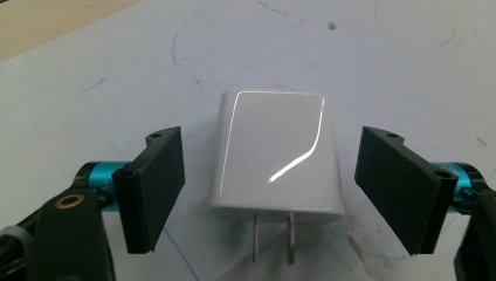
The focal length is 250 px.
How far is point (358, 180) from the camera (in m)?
0.107
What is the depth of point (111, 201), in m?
0.072
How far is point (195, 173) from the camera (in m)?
0.116
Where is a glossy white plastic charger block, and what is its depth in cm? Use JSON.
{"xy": [276, 175], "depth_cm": 8.7}
